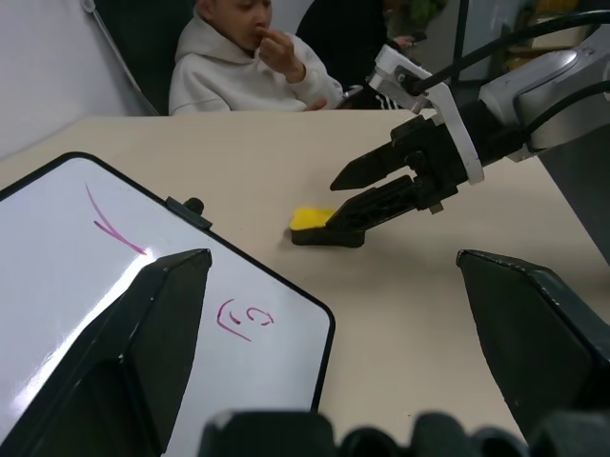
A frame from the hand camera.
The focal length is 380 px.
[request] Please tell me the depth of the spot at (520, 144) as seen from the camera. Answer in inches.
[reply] 10.0 inches
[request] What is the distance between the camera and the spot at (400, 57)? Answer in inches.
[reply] 9.2 inches
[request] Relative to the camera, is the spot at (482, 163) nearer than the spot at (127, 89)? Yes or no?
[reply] yes
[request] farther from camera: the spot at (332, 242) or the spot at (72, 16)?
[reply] the spot at (72, 16)
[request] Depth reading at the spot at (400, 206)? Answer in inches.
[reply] 11.2 inches
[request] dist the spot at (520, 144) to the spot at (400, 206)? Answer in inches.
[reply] 3.6 inches
